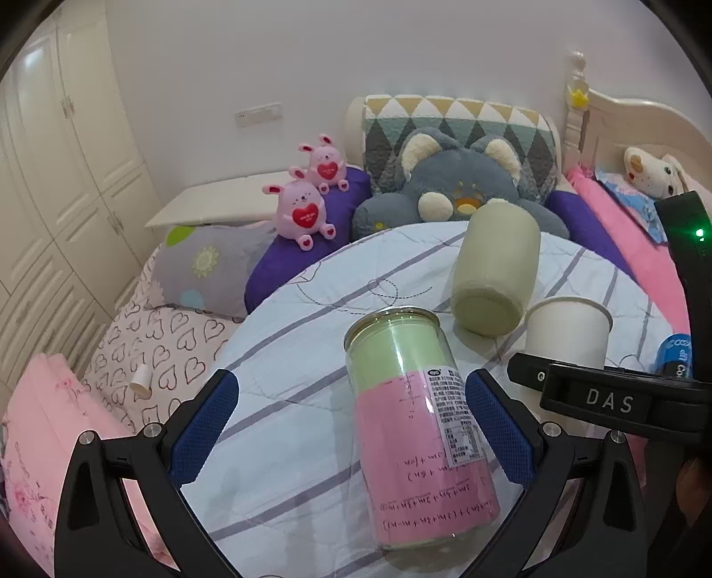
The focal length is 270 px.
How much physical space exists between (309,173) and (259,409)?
68.4cm

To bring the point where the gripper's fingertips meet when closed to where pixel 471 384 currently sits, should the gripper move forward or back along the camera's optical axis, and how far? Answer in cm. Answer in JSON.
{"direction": "back", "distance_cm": 2.7}

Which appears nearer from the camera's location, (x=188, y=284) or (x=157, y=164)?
(x=188, y=284)

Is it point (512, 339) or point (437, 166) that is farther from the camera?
point (437, 166)

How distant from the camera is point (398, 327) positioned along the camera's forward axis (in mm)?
155

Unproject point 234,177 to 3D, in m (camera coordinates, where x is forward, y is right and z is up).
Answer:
(1.266, -0.612, 0.606)

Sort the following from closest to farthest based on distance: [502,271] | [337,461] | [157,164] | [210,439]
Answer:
[210,439]
[337,461]
[502,271]
[157,164]

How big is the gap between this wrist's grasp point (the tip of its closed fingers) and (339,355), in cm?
8.7

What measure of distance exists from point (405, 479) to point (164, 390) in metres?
0.853

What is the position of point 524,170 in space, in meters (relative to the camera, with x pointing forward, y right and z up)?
(0.683, 0.555, 0.391)

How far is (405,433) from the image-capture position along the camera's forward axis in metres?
0.113

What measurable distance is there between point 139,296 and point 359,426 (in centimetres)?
127.4

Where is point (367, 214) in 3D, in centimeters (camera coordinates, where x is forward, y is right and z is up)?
(70.4, 4.5, 20.7)

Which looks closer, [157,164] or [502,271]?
[502,271]

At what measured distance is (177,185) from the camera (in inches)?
53.73

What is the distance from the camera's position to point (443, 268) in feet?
0.884

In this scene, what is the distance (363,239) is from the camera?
1.069 feet

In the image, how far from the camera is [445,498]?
0.288 feet

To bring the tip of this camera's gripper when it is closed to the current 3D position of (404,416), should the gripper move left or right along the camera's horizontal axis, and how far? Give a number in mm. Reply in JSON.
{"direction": "right", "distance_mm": 26}

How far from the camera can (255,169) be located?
121.2 cm

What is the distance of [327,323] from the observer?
9.41 inches

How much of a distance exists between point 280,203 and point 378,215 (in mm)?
273

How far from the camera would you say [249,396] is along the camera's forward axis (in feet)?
0.644

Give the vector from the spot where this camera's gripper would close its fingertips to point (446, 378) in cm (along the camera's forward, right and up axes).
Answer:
(0.0, 5.0, -1.0)

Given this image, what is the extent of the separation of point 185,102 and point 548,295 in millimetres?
1594

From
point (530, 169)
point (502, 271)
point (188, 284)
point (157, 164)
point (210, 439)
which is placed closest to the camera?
point (210, 439)

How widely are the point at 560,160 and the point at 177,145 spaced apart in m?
1.802
